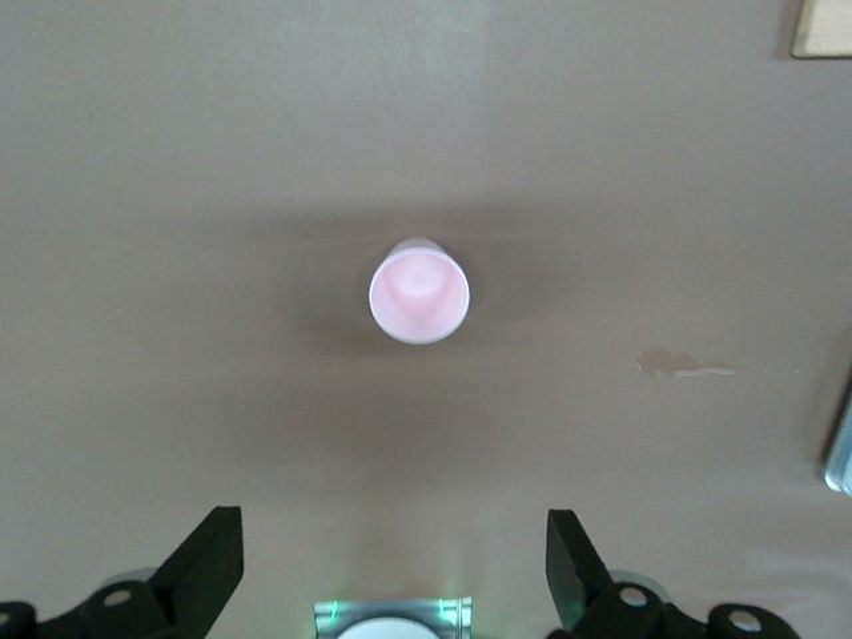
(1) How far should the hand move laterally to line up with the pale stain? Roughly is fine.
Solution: Should be 24 centimeters to the right.
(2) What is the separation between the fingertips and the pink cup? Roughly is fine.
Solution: 32 centimeters, roughly.
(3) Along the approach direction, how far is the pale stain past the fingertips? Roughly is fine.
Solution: Roughly 36 centimeters.
